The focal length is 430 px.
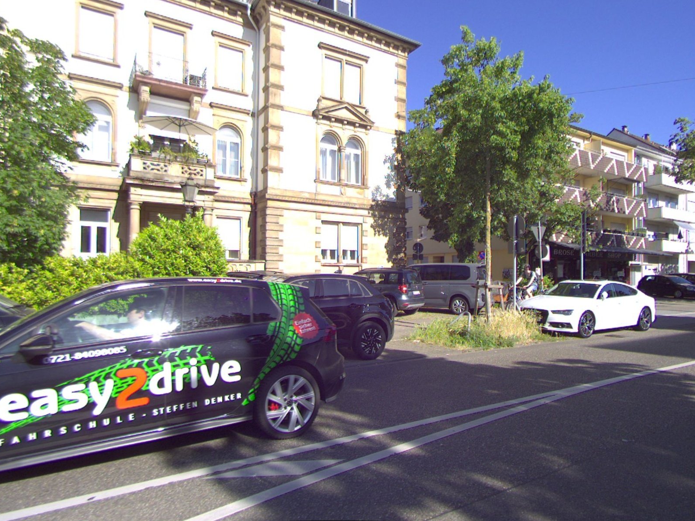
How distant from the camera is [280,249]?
18572mm

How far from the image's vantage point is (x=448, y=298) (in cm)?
1637

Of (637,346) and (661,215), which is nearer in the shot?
(637,346)

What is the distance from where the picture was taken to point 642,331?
1127 centimetres

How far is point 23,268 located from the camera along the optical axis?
9885 mm

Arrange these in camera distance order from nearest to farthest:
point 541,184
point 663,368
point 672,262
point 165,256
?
1. point 663,368
2. point 165,256
3. point 541,184
4. point 672,262

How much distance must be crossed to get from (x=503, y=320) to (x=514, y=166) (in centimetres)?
431

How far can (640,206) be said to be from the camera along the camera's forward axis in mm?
35030

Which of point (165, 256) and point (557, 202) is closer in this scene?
point (165, 256)

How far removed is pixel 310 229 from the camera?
63.7ft

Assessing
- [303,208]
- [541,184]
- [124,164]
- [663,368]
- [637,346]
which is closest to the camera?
[663,368]

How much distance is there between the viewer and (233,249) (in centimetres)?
1971

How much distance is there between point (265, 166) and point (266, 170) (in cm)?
20

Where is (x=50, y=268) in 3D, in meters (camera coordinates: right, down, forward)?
(-6.79, 0.17, 9.60)

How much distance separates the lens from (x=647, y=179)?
122 feet

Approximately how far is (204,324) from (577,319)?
1013 centimetres

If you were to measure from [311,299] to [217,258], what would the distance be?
25.2 feet

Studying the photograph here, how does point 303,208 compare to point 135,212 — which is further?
point 303,208

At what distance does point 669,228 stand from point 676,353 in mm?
41257

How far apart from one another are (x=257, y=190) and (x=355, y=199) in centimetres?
469

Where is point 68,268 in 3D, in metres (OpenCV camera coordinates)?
(-6.27, 0.17, 9.46)

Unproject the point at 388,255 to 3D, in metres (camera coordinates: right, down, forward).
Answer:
(2.08, -0.26, 21.77)

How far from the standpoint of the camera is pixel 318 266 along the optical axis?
19602 mm
